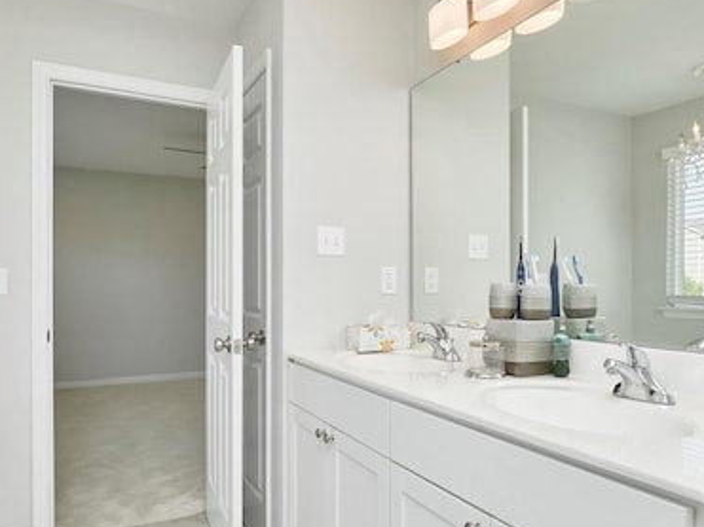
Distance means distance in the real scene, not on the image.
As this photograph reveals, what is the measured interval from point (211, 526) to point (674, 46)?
2447 millimetres

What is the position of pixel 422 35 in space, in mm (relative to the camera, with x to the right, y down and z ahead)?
(299, -943, 2267)

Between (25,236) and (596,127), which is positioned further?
(25,236)

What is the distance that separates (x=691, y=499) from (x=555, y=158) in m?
1.24

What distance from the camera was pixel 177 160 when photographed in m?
5.49

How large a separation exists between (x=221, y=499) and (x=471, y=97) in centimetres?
185

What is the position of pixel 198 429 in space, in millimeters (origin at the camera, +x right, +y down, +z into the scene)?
(-1183, 1296, 4076)

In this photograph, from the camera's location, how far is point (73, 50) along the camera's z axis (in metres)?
2.46

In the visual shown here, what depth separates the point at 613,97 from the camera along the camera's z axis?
1476 millimetres

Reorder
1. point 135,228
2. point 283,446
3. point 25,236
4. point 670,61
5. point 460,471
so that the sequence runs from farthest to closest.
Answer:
point 135,228 > point 25,236 > point 283,446 > point 670,61 > point 460,471

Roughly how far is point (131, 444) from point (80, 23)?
262 centimetres

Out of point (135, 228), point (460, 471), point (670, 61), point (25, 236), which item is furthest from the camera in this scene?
point (135, 228)

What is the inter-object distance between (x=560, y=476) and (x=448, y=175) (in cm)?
146

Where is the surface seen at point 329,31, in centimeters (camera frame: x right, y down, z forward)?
(-8, -90, 215)

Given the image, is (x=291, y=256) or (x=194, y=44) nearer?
(x=291, y=256)

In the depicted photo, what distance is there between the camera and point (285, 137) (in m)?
2.03

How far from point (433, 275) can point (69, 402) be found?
437 centimetres

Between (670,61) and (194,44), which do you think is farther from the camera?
(194,44)

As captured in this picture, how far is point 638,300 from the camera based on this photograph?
1359 millimetres

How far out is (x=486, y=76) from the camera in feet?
6.38

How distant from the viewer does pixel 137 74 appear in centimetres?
256

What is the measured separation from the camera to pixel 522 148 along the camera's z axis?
1778mm

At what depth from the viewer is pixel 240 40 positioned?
2682 millimetres
